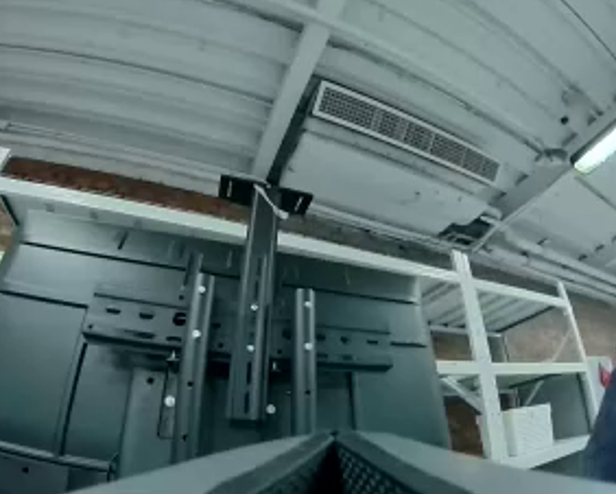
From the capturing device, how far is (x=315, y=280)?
0.916m

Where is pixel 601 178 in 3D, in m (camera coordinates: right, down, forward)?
(2.484, -0.629, 2.206)

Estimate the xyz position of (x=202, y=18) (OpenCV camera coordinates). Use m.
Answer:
(-0.543, -1.161, 1.474)

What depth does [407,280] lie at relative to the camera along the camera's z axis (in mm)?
1037

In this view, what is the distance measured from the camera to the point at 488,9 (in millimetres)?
1351

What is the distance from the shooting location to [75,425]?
1.707ft

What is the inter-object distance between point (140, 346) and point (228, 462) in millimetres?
598

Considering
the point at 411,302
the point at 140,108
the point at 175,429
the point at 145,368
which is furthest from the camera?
the point at 140,108

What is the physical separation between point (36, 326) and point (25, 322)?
0.103 feet

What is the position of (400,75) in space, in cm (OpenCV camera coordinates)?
(50.8, -96.8, 170.3)

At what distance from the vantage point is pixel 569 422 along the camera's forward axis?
148.9 cm

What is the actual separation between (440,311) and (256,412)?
1460mm

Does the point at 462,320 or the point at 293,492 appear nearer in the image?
the point at 293,492

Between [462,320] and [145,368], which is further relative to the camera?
[462,320]

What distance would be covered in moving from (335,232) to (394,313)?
1.319m

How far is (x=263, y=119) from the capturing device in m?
1.971

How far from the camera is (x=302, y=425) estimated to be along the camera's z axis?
0.553 metres

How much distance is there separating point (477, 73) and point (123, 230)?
1922mm

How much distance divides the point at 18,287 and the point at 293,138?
1578 mm

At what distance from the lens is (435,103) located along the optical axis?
1.831m

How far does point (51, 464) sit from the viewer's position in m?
0.444

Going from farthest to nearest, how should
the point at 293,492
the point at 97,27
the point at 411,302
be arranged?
the point at 97,27 > the point at 411,302 > the point at 293,492
